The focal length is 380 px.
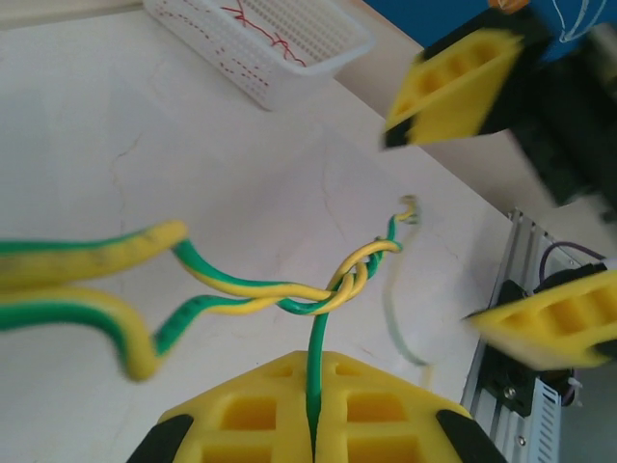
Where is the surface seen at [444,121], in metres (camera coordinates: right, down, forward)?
(0.063, -0.051, 0.176)

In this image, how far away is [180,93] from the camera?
52.4 cm

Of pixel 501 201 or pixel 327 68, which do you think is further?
pixel 501 201

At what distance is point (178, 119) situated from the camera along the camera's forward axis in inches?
19.40

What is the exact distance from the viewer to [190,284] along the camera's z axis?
371mm

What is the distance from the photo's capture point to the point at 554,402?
0.478m

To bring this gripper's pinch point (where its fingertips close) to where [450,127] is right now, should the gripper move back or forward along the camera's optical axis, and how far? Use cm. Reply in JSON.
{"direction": "forward", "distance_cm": 8.9}

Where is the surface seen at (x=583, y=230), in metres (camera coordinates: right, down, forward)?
(0.504, -0.002, 0.689)

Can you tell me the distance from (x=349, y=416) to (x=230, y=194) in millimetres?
405

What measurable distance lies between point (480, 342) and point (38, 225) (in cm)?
51.1

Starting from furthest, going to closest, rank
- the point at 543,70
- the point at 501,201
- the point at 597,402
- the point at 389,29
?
the point at 501,201
the point at 389,29
the point at 597,402
the point at 543,70

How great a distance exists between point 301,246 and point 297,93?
0.260 meters

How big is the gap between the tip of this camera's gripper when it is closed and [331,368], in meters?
0.014

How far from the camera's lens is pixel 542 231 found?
0.719m

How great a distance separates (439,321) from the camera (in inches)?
18.79

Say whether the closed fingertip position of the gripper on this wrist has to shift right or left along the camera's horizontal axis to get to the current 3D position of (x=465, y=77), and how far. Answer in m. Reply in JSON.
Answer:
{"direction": "right", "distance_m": 0.064}

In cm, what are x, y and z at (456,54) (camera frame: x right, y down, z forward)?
(6.3, -7.5, 16.0)

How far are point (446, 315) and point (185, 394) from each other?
0.331m

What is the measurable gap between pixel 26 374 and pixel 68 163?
0.214 m

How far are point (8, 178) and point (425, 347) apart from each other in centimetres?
47.0

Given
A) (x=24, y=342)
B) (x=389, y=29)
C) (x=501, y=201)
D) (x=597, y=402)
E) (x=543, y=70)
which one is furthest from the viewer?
(x=501, y=201)

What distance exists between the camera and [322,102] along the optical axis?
65.6cm

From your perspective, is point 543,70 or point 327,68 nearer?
point 543,70

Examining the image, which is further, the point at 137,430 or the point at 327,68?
the point at 327,68

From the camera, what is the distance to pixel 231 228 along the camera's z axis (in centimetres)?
42.9

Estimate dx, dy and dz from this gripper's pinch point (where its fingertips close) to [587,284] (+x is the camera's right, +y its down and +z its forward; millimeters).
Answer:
(88, -18, 27)

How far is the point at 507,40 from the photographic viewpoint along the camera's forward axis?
0.501 feet
